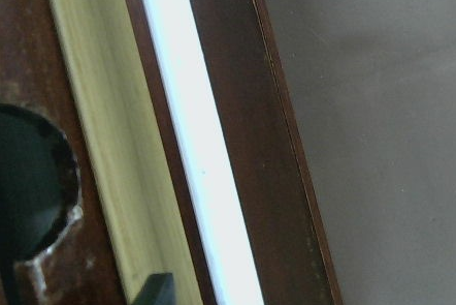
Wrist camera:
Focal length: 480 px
Prompt: Compute the displacement from the fingertips to the white handle at x=188, y=120 in the end-effector frame.
Response: 37 mm to the left, 58 mm up and 23 mm back, gripper frame.

